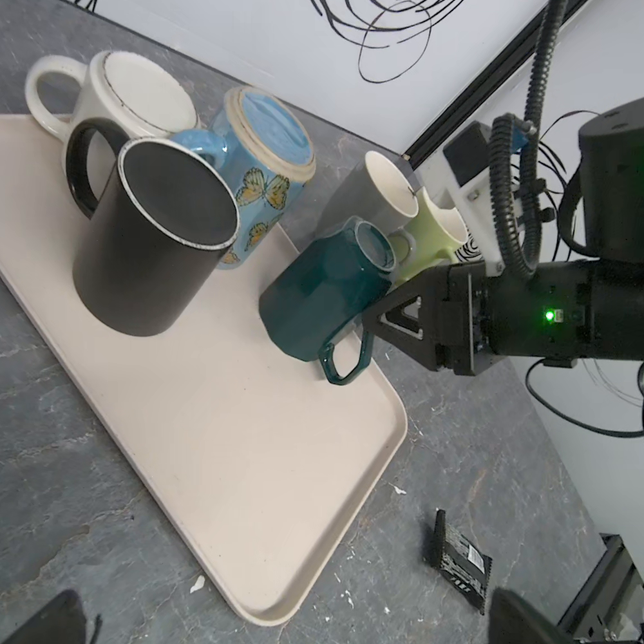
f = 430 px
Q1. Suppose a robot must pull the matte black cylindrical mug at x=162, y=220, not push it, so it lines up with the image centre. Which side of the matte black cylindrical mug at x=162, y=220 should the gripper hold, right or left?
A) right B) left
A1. A

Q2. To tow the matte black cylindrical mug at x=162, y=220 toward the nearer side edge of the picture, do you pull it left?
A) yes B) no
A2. A

